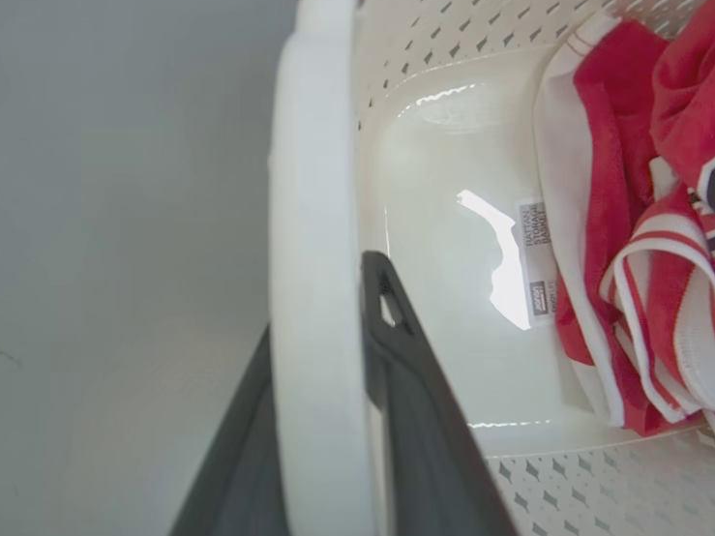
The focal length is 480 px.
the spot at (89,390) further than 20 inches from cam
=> nope
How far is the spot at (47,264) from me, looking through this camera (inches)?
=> around 9.5 inches
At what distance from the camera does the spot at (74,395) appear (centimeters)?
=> around 24.6 centimeters
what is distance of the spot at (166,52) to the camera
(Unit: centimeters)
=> around 23.9 centimeters
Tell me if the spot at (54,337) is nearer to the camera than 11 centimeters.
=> nope
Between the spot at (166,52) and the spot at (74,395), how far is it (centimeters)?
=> around 19.0 centimeters
